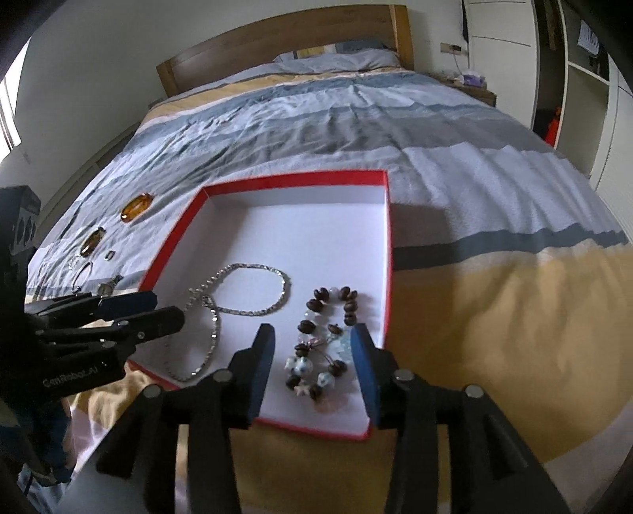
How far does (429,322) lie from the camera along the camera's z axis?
0.496ft

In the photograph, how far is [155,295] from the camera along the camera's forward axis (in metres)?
0.18

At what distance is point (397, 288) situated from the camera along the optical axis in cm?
17.3

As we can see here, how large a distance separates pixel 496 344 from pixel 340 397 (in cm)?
11.2

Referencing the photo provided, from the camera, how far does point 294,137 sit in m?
0.39

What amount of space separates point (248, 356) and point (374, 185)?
0.611 ft

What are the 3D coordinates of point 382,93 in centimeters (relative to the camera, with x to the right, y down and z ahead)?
(20.3, -50.6, 55.8)

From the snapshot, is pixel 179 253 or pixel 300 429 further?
pixel 179 253

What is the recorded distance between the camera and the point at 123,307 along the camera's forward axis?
0.493 feet

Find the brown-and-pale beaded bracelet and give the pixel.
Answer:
(333, 335)

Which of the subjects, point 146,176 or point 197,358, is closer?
point 197,358

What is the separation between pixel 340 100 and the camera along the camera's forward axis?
53.7 cm

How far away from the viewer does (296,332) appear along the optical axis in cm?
17.0

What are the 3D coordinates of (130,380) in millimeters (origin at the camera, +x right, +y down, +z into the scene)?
(-170, 107, 159)

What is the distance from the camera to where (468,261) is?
16.6 centimetres

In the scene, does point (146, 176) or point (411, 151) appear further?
point (146, 176)

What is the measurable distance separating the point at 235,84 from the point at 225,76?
0.44 meters

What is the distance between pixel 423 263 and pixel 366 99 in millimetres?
545
